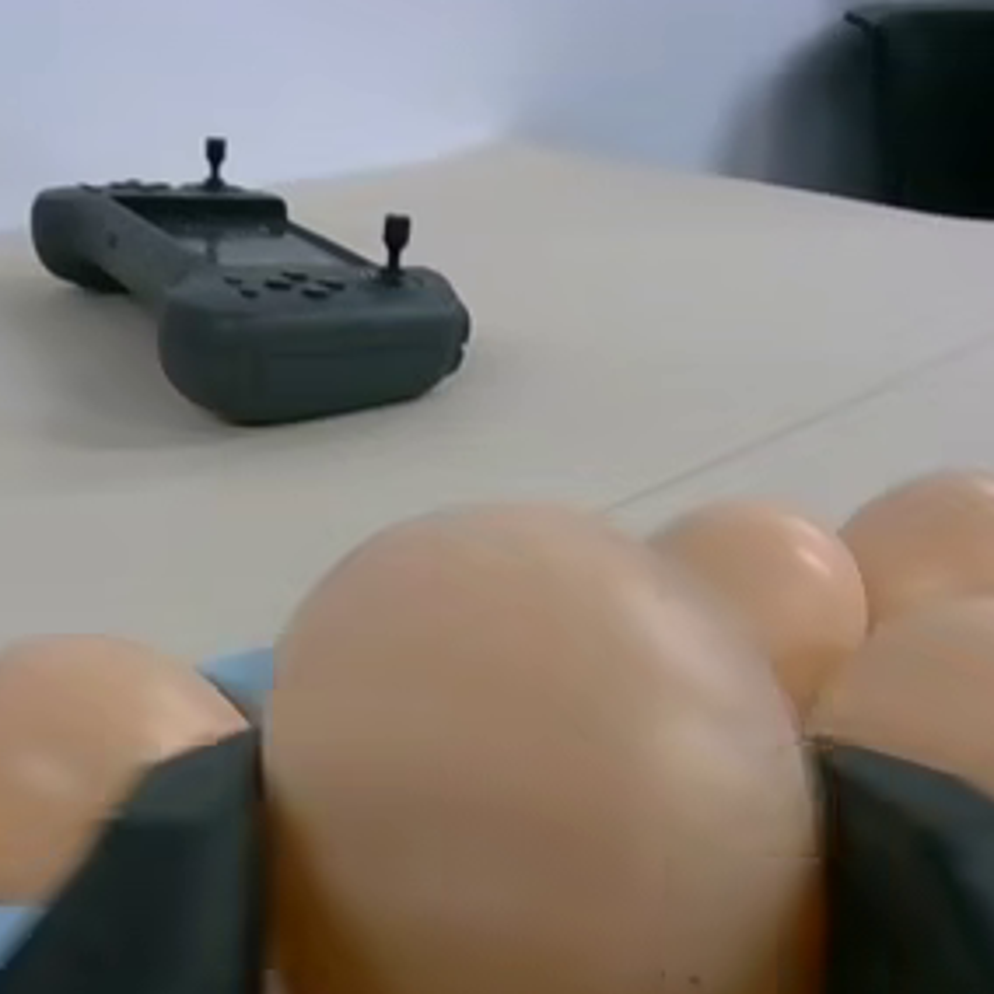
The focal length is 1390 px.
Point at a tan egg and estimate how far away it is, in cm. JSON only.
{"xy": [537, 785], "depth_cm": 8.5}
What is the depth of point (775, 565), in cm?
22.2
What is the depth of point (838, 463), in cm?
39.6
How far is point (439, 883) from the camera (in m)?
0.086
